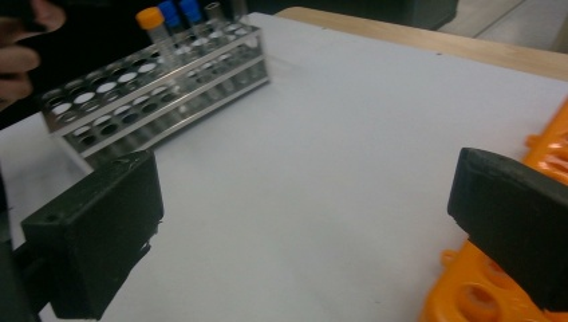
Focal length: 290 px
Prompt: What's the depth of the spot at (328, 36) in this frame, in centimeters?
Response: 46.6 cm, roughly.

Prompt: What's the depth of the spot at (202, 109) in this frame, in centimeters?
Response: 34.8 cm, roughly.

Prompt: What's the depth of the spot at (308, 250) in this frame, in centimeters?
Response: 21.5 cm, roughly.

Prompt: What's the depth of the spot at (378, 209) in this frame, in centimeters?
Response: 22.8 cm, roughly.

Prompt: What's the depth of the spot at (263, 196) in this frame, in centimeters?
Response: 25.9 cm, roughly.

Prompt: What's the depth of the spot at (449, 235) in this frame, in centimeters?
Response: 20.4 cm, roughly.

